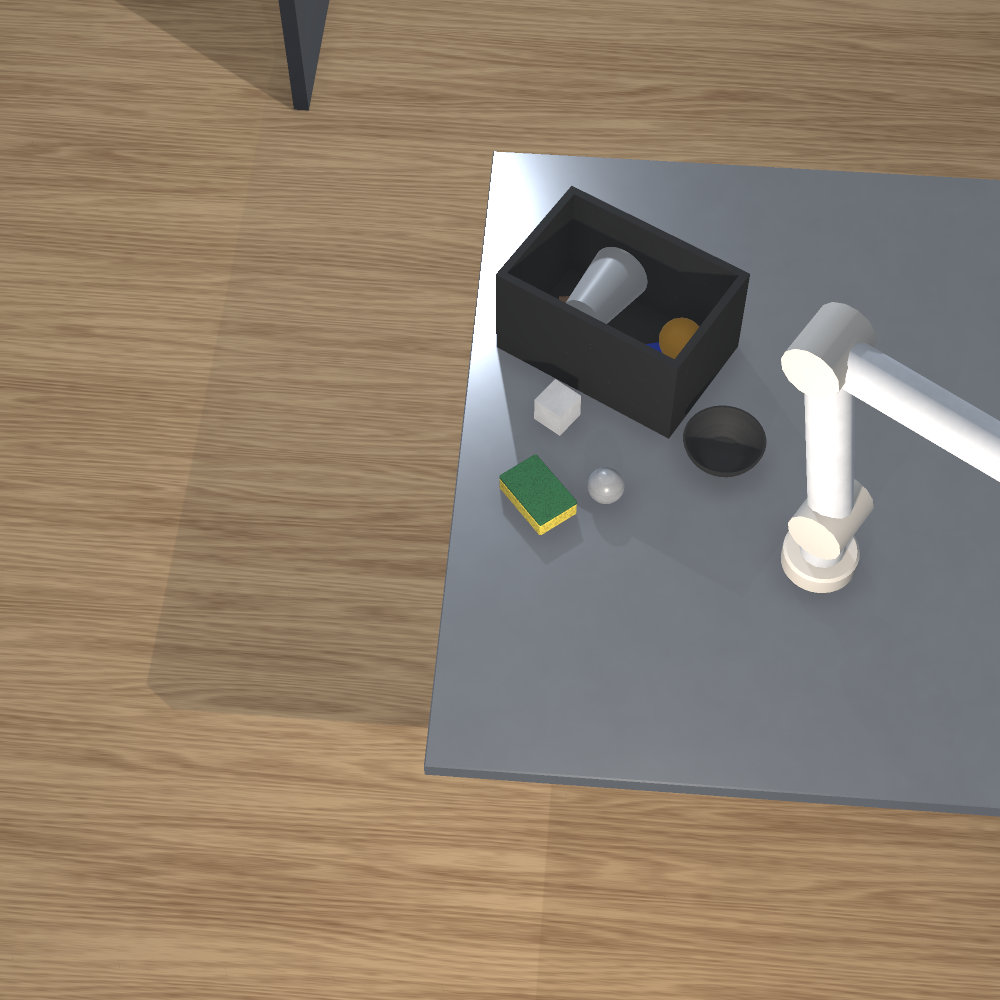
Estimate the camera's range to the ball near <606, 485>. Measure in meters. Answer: 2.58
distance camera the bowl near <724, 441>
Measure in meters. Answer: 2.67
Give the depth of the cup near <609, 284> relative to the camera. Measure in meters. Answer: 2.68
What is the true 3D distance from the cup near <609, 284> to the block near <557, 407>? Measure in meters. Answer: 0.20
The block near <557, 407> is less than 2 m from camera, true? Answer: No.
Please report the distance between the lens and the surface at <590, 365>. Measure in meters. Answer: 2.66
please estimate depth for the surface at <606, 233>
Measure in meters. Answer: 2.73
